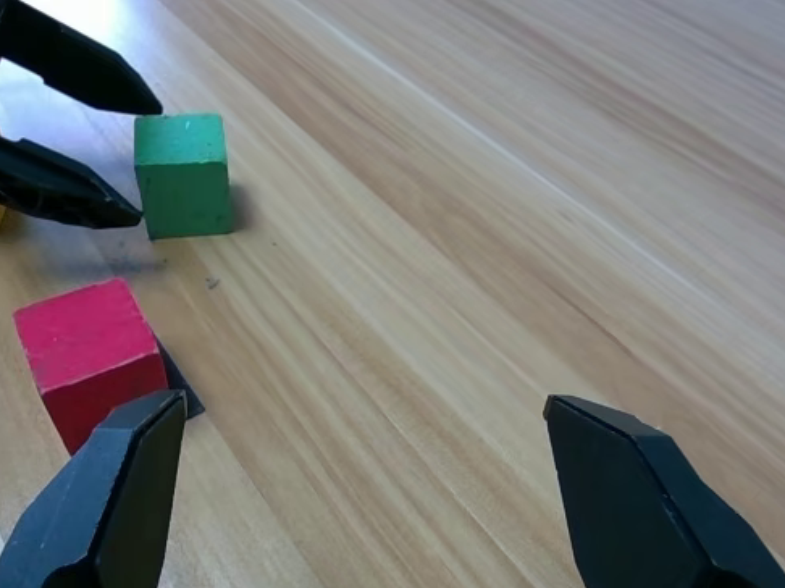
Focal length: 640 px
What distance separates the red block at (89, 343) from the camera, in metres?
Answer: about 0.211 metres
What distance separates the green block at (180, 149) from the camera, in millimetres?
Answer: about 279 millimetres
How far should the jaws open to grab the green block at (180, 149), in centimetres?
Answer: about 3.8 centimetres
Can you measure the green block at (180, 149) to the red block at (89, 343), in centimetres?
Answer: about 11.4 centimetres
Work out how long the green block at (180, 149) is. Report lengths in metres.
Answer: about 0.054 metres
